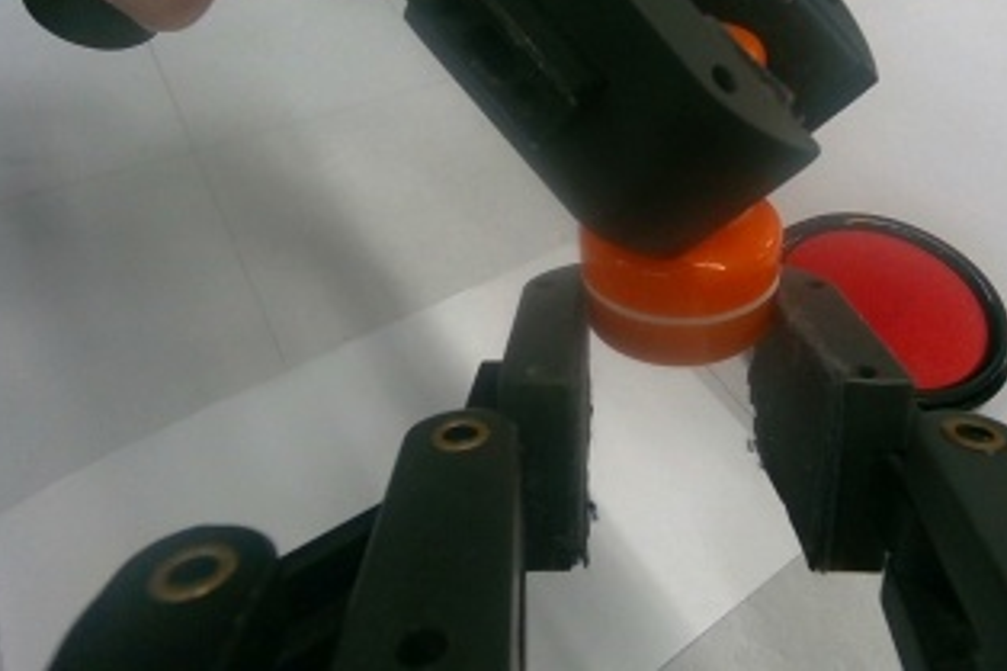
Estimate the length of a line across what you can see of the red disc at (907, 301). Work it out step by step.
True size ≈ 5.2 cm
Edge pixels: (835, 232), (977, 367)
Size in pixels = √((977 − 835)² + (367 − 232)²) = 196 px
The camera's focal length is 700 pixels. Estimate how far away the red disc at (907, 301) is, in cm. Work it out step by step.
Distance from the camera = focal length × true size ÷ size in pixels = 700 × 5.2 ÷ 196 = 18.6 cm
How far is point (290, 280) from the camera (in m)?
0.19
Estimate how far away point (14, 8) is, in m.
0.27
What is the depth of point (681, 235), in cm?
7.8
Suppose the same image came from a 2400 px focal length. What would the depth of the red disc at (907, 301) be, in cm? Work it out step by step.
Distance from the camera = focal length × true size ÷ size in pixels = 2400 × 5.2 ÷ 196 = 63.7 cm
